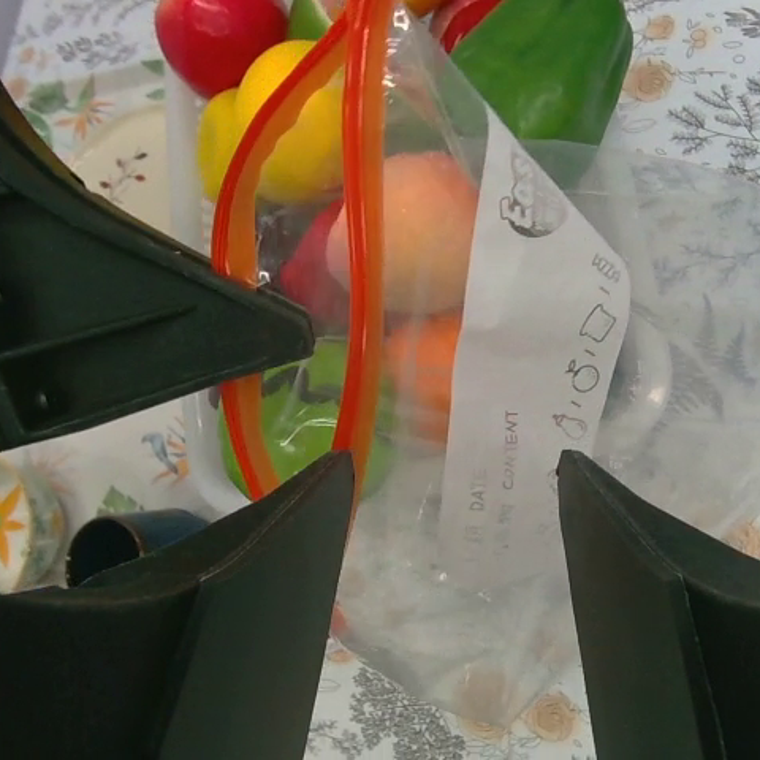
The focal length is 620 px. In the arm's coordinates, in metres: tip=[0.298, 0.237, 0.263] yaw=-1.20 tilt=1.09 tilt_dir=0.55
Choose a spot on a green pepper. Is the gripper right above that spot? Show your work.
Green pepper: at (547, 62)
Where the gripper would land: (588, 489)
Gap right in the picture ≈ 0.012 m (as if seen from straight overhead; perspective puts the point's pixel left of the landing spot)
Gap up in the picture ≈ 0.166 m
Picture right, in the arm's axes = (cos(yaw), sin(yaw)) = (cos(-1.20), sin(-1.20)) = (0.362, -0.932)
Picture up, in the arm's axes = (-sin(yaw), cos(yaw)) = (0.932, 0.362)
Move = gap right × picture right + gap up × picture up = 0.012 × (0.362, -0.932) + 0.166 × (0.932, 0.362) = (0.159, 0.049) m
New position = tip + move = (0.298, 0.237) + (0.159, 0.049) = (0.457, 0.286) m
Distance to move = √(0.159² + 0.049²) = 0.166 m
Lined up (within 0.02 m)? 0.166 ≥ 0.02, so no
